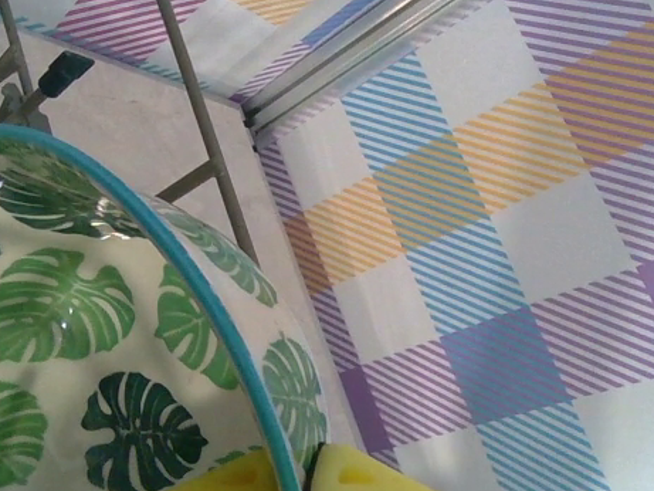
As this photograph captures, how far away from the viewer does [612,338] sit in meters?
0.472

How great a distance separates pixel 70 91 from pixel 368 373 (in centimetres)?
38.0

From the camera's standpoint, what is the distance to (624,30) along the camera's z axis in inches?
18.60

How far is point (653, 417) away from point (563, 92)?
10.89 inches

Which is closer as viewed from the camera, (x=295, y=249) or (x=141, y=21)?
(x=141, y=21)

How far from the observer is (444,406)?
0.535 meters

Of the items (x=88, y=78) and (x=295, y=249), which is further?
(x=295, y=249)

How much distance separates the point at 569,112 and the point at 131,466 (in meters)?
0.463

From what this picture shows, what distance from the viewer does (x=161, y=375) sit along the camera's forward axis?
0.143 m

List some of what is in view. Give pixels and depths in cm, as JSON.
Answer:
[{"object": "leaf-print bowl", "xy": [53, 339], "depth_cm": 14.3}]

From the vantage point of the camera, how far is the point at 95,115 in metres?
0.377

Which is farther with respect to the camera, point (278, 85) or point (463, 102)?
point (278, 85)

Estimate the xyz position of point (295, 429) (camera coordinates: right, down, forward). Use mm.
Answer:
(-5, 27, 80)

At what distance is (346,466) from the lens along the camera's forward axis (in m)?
0.081

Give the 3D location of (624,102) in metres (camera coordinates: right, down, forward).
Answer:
(0.240, -0.115, 0.471)

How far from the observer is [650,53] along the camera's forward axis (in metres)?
0.464

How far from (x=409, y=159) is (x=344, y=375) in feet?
0.756

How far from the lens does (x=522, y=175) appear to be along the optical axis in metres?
0.507
